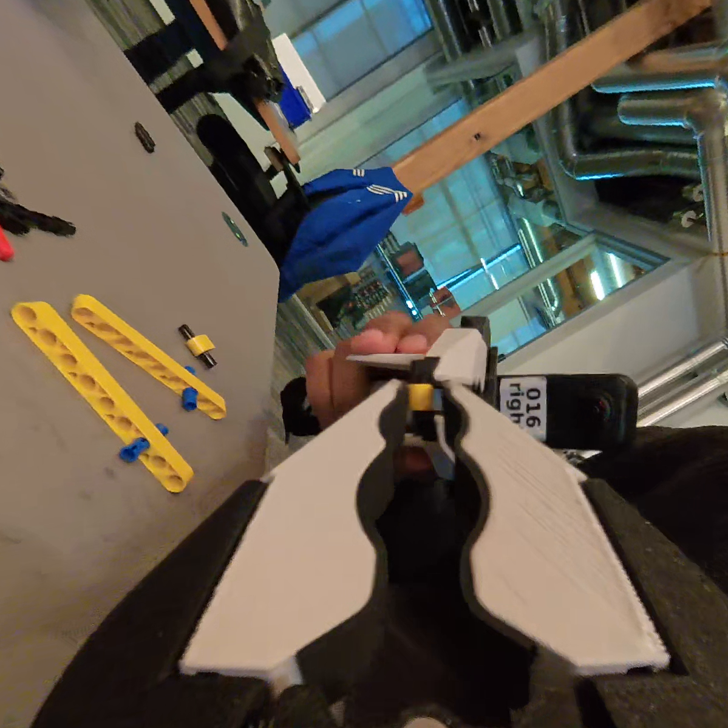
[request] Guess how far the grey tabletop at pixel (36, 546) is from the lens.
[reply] 120 mm.
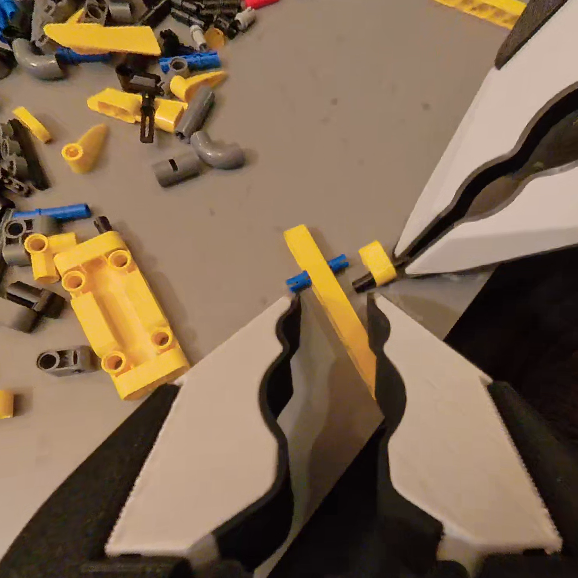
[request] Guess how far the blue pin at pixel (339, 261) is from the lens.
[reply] 159 mm.
